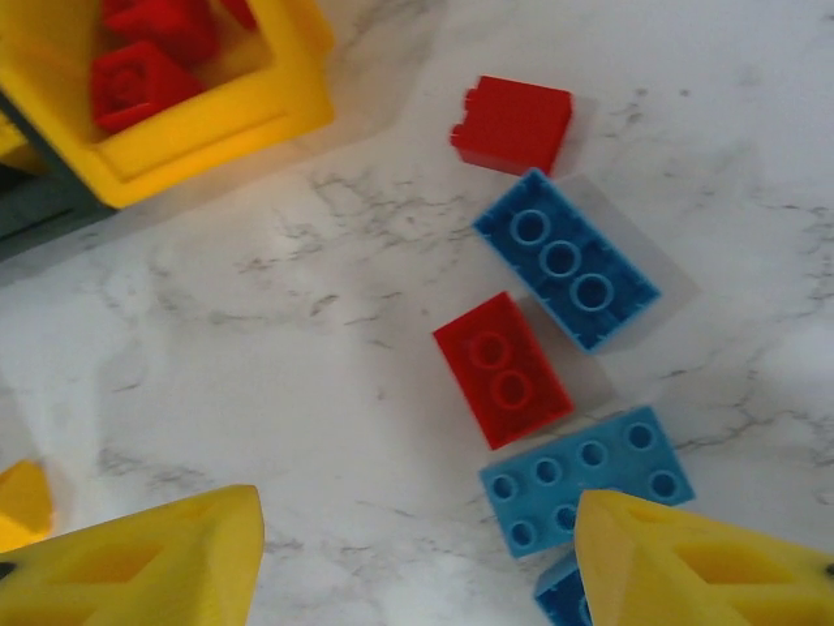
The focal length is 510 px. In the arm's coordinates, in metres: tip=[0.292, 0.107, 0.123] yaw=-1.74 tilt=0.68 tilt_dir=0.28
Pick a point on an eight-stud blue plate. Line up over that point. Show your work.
Eight-stud blue plate: at (587, 476)
Where the gripper would land: (506, 464)
Error right in the image ≈ 0.027 m
Error up in the image ≈ -0.003 m
Image right, in the arm's axes = (cos(yaw), sin(yaw)) = (cos(-1.74), sin(-1.74)) = (-0.168, -0.986)
Image up, in the arm's axes = (-sin(yaw), cos(yaw)) = (0.986, -0.168)
Move = error right × image right + error up × image up = 0.027 × (-0.168, -0.986) + (-0.003) × (0.986, -0.168) = (-0.007, -0.026) m
New position = tip + move = (0.292, 0.107) + (-0.007, -0.026) = (0.285, 0.081) m
Distance to move = √((-0.007)² + (-0.026)²) = 0.027 m
Lined up to begin with (within 0.02 m)? 0.027 ≥ 0.02, so no
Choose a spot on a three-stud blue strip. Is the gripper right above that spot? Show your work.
Three-stud blue strip: at (567, 258)
Where the gripper would land: (506, 464)
Error right in the image ≈ 0.023 m
Error up in the image ≈ 0.072 m
Image right, in the arm's axes = (cos(yaw), sin(yaw)) = (cos(-1.74), sin(-1.74)) = (-0.168, -0.986)
Image up, in the arm's axes = (-sin(yaw), cos(yaw)) = (0.986, -0.168)
Move = error right × image right + error up × image up = 0.023 × (-0.168, -0.986) + 0.072 × (0.986, -0.168) = (0.067, -0.035) m
New position = tip + move = (0.292, 0.107) + (0.067, -0.035) = (0.359, 0.072) m
Distance to move = √(0.067² + (-0.035)²) = 0.076 m
Lined up (within 0.02 m)? 0.076 ≥ 0.02, so no
